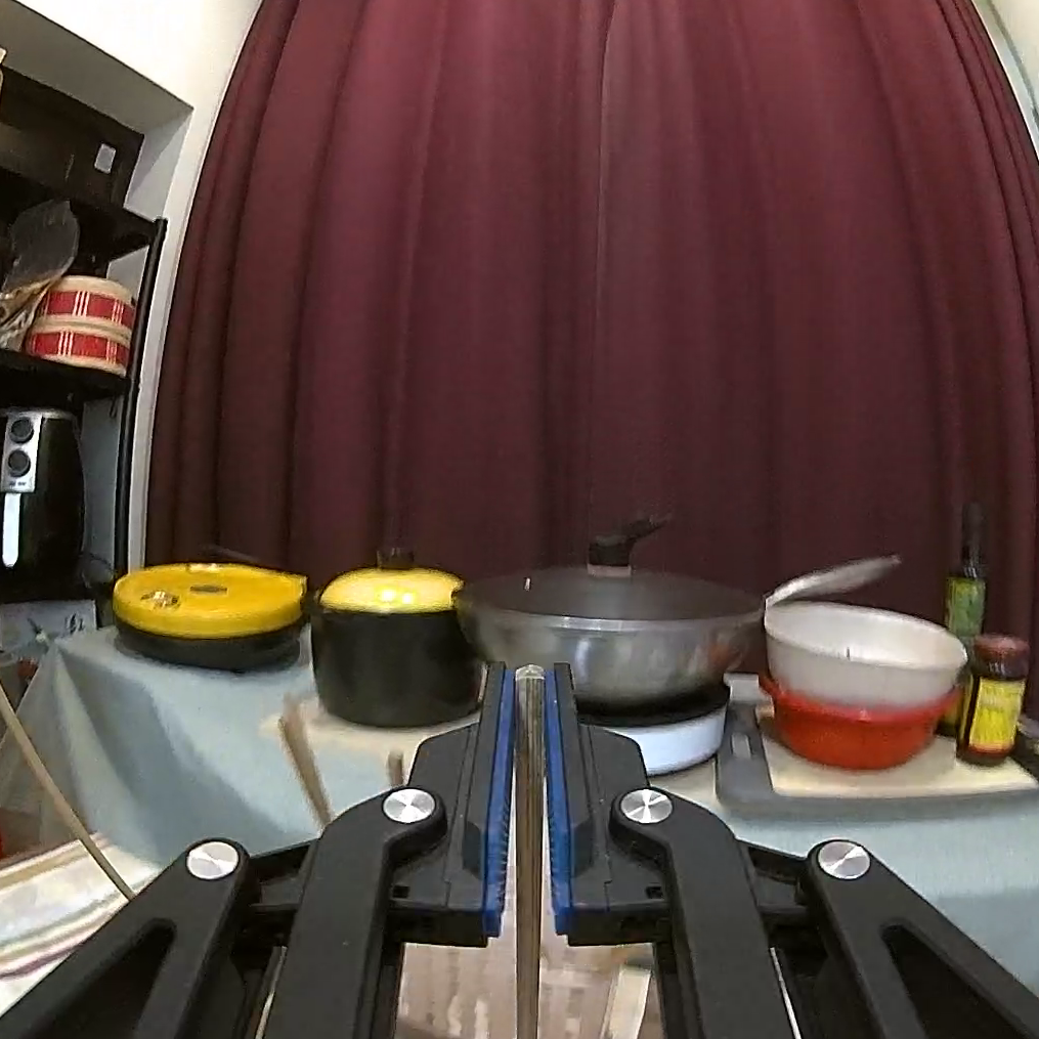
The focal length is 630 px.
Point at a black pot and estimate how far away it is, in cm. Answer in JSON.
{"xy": [395, 659], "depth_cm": 68.1}
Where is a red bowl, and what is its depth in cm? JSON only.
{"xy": [838, 737], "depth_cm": 52.0}
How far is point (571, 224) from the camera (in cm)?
100.9
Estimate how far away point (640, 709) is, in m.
0.551
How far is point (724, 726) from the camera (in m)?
0.608
